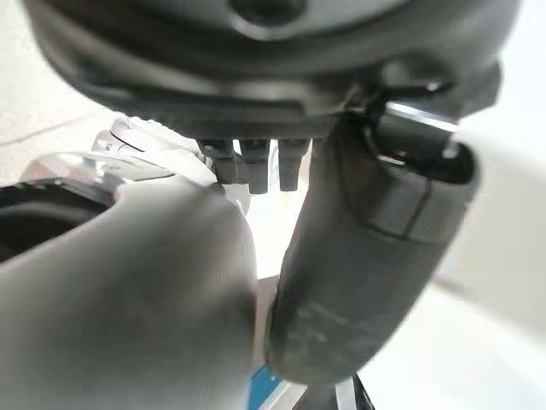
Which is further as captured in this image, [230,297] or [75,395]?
[230,297]

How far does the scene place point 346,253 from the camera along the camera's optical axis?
48mm

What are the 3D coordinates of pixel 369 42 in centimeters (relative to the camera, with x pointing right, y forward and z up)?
(1.3, 3.9, 2.6)

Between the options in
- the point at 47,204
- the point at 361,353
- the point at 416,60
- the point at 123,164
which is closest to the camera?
the point at 416,60

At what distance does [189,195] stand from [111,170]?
4.7 centimetres

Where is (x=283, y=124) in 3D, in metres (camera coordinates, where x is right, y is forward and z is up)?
(0.000, 0.055, 0.020)

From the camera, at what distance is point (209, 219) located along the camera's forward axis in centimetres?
8.8

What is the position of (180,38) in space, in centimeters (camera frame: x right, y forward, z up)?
(-1.7, 4.2, 2.9)

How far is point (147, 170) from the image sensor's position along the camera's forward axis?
4.87 inches

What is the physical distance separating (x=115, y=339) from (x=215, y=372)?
0.026 meters

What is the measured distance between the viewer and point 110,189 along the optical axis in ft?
0.332

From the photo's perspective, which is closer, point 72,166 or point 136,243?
point 136,243

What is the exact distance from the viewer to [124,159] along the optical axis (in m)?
0.135

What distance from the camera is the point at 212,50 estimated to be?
4.2cm

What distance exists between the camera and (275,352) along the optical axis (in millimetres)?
70

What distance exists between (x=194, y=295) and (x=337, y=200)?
4.5 centimetres

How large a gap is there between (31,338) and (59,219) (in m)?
0.061

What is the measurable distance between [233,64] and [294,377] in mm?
78

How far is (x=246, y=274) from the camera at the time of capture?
8.6cm

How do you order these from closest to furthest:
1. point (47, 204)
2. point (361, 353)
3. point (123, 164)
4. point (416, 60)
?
point (416, 60) → point (361, 353) → point (47, 204) → point (123, 164)

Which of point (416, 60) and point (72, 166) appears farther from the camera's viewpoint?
point (72, 166)

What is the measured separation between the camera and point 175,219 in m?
0.080

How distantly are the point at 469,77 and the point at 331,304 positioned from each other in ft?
0.166
